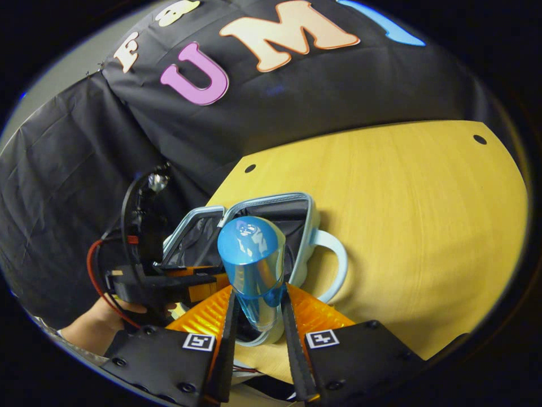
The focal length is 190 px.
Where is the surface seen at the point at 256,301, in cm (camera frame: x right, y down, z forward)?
(-0.8, 7.3, 10.2)

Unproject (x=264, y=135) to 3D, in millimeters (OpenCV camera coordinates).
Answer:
(-22, -311, 682)

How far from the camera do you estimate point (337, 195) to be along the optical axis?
1.356ft

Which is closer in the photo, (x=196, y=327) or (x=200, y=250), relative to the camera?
(x=196, y=327)

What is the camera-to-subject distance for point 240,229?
92 mm

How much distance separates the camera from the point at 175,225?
106.4 centimetres

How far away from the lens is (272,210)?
40.2 centimetres

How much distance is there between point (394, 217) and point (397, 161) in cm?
19.0

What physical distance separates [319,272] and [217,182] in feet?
2.731

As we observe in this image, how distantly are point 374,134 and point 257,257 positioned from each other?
0.614 m

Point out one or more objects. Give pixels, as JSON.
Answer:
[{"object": "clear blue-capped bottle", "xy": [252, 265]}]

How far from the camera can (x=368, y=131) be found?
0.517m

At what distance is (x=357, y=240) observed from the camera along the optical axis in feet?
1.020

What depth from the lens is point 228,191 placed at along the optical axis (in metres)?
0.679

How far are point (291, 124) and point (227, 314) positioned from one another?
26.48 inches

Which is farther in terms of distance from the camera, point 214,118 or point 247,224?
point 214,118

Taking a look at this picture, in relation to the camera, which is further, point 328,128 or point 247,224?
point 328,128

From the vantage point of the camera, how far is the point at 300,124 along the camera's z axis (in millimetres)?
606
